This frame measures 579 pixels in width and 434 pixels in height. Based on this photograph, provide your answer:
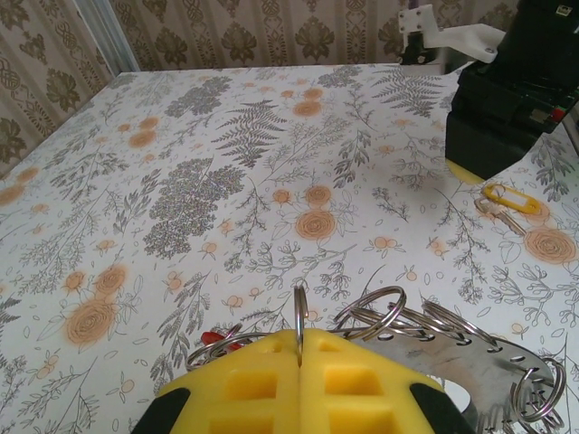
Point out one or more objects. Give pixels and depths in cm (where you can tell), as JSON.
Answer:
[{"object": "table", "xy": [180, 180], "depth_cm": 42.4}, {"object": "keyring", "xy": [463, 322]}]

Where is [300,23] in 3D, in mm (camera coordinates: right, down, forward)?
(14, -328, 590)

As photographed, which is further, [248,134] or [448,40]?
[248,134]

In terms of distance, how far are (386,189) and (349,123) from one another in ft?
0.433

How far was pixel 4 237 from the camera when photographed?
398 mm

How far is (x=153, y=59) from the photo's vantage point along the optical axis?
2.323 ft

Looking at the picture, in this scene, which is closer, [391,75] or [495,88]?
[495,88]

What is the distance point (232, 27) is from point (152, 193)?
37.7cm

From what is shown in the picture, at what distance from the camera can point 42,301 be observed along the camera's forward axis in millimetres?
328

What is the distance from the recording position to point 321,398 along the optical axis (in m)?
0.060

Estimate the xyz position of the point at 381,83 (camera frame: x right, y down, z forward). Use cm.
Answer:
(13.0, -19.6, 51.4)

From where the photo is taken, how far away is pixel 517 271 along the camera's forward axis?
283 millimetres

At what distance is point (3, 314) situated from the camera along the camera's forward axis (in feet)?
1.064

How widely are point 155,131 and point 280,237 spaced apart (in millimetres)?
290

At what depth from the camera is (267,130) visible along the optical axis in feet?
1.545

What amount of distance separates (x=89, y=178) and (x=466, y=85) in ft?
1.444

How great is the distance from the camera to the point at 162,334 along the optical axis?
0.946ft

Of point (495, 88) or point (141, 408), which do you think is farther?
point (141, 408)
